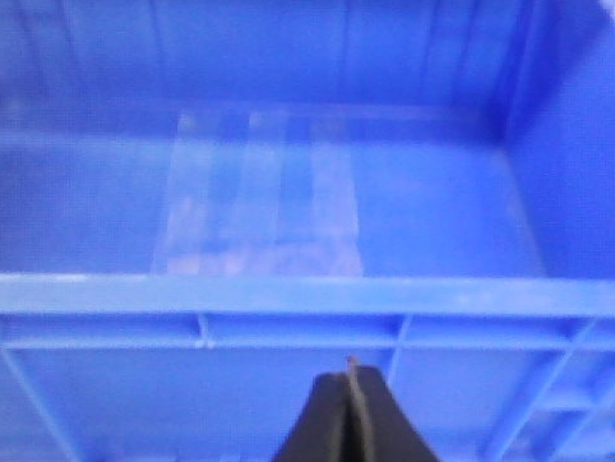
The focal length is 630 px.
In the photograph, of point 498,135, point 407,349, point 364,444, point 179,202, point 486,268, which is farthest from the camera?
point 498,135

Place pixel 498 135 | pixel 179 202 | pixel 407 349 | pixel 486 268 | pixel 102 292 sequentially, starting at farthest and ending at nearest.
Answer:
pixel 498 135 > pixel 179 202 > pixel 486 268 > pixel 407 349 > pixel 102 292

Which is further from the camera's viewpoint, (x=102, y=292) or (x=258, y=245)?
(x=258, y=245)

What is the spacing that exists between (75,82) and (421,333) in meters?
0.389

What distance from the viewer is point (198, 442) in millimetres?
294

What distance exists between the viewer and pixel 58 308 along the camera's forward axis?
19.7 cm

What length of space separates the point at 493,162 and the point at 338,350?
12.18 inches

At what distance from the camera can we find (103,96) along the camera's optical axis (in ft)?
1.688

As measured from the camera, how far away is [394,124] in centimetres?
52.0

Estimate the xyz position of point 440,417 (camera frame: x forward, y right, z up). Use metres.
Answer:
(0.278, 0.060, -0.084)

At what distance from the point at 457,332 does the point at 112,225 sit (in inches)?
11.47

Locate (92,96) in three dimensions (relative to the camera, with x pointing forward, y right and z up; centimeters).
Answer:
(51.4, -17.1, 10.7)

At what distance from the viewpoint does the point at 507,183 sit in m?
0.477

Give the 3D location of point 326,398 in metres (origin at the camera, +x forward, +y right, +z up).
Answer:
(0.099, 0.003, -0.027)

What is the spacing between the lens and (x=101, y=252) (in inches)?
16.78

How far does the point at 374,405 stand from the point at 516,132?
1.379ft

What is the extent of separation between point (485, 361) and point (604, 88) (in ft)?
0.625

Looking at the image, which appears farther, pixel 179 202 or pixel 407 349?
pixel 179 202

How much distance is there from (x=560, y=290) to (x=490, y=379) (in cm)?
6.2

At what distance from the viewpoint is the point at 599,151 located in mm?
348

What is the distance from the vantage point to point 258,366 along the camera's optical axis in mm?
243

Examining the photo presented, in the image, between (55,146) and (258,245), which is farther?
(55,146)

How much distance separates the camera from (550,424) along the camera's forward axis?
0.286 m
